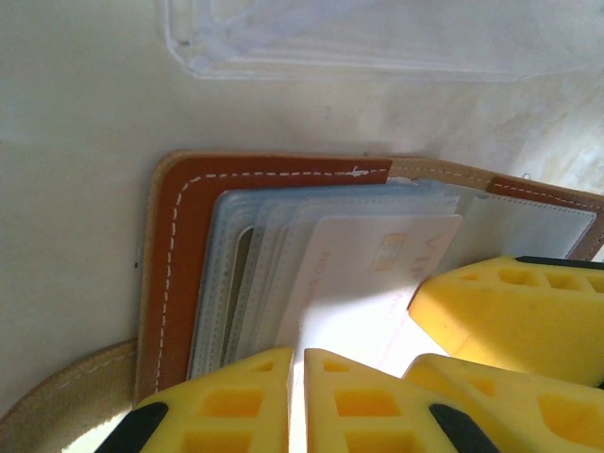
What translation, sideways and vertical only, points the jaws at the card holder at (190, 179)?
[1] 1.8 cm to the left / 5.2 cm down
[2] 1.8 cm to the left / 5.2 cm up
2
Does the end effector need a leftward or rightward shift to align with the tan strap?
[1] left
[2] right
1
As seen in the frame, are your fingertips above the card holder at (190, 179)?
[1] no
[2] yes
1
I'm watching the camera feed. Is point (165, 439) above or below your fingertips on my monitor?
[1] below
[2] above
1
